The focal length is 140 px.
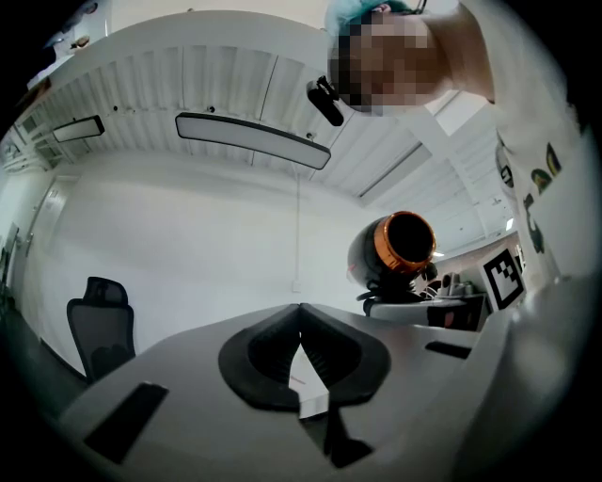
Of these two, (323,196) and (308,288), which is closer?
(308,288)

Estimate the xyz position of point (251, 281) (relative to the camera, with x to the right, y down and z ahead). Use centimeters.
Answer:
(-41.9, 37.0, 113.8)

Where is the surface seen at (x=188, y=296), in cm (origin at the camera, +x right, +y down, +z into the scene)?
(-88.0, 45.3, 89.6)

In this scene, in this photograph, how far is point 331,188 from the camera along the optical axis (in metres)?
2.034

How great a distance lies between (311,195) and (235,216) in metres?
0.993

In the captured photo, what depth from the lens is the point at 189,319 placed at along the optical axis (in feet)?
2.717

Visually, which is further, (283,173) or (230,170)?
(283,173)

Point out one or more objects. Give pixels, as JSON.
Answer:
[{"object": "hair dryer", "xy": [401, 249]}]

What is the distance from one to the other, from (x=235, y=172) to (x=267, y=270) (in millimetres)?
1205

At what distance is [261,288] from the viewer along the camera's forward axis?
1147 millimetres

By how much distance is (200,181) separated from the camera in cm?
130.4

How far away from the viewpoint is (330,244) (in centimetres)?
161.6

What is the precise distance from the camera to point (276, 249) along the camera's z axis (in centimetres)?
134.5

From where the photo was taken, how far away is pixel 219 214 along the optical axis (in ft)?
4.128

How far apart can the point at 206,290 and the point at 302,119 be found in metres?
1.734

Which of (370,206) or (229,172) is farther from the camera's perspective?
(370,206)

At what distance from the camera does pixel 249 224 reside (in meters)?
1.337

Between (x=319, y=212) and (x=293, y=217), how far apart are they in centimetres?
36.7
